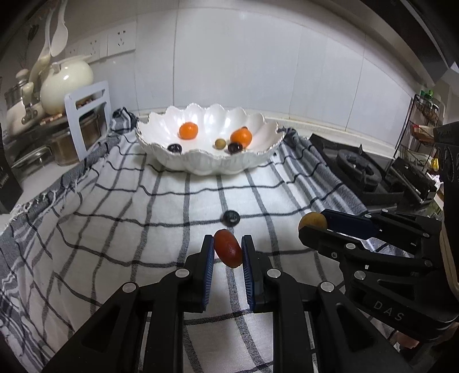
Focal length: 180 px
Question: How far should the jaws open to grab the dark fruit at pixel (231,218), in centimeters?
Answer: 2.2 centimeters

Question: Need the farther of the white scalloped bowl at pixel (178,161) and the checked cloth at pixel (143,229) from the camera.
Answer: the white scalloped bowl

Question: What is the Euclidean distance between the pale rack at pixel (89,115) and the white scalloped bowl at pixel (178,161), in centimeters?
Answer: 29.7 centimeters

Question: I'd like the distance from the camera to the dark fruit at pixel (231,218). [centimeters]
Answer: 21.7 centimeters

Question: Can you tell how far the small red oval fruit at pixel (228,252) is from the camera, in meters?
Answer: 0.115 meters

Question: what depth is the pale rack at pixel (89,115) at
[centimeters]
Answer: 28.8 centimeters

